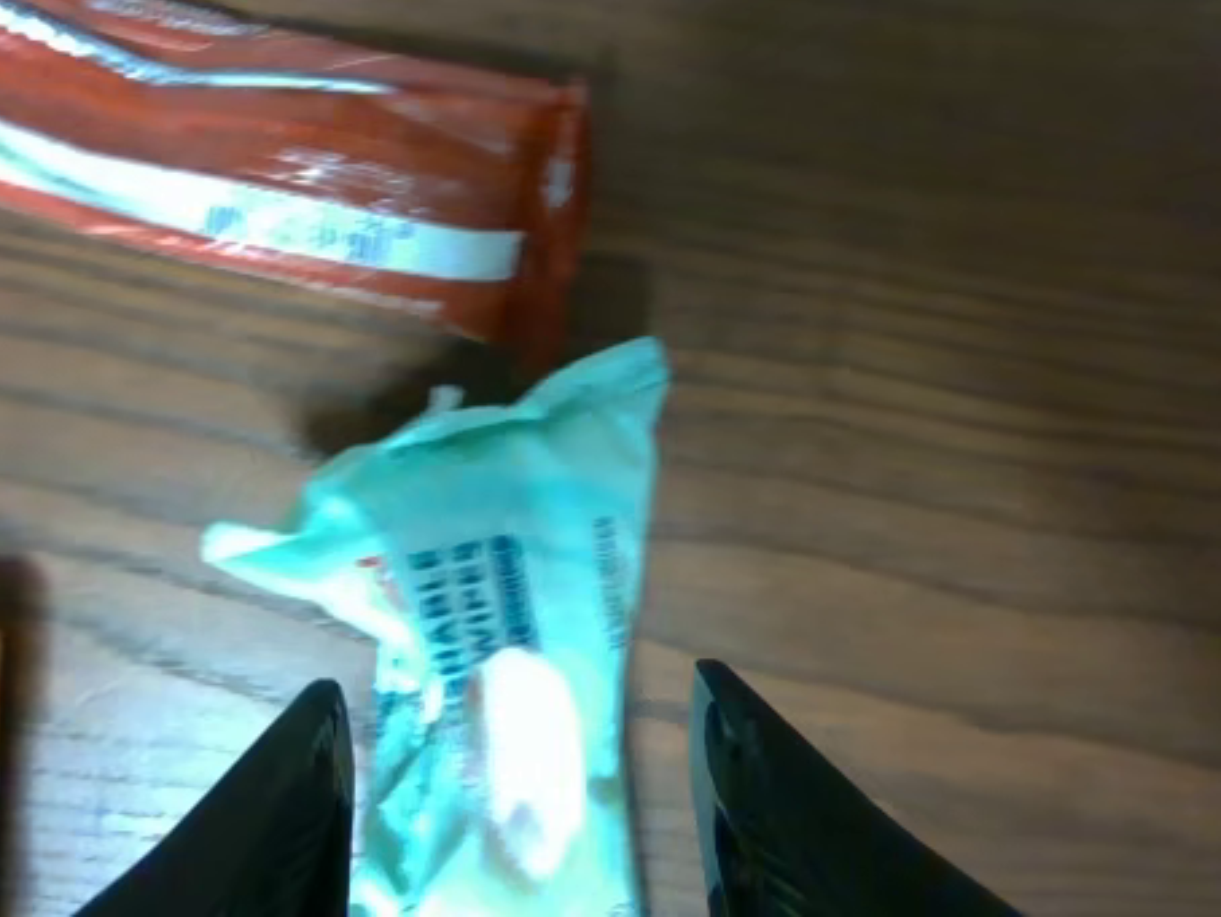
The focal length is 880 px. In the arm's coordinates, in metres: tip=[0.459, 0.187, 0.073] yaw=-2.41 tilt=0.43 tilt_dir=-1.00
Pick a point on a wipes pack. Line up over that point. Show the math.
Wipes pack: at (461, 539)
Where the gripper would land: (481, 661)
Error right in the image ≈ -0.002 m
Error up in the image ≈ 0.018 m
Image right, in the arm's axes = (cos(yaw), sin(yaw)) = (cos(-2.41), sin(-2.41)) = (-0.744, -0.668)
Image up, in the arm's axes = (-sin(yaw), cos(yaw)) = (0.668, -0.744)
Move = error right · image right + error up · image up = -0.002 · (-0.744, -0.668) + 0.018 · (0.668, -0.744) = (0.014, -0.012) m
New position = tip + move = (0.459, 0.187) + (0.014, -0.012) = (0.473, 0.175) m
Length of the move = √(0.014² + (-0.012)²) = 0.018 m
Lined up before the move (within 0.02 m)? 0.018 < 0.02, so yes
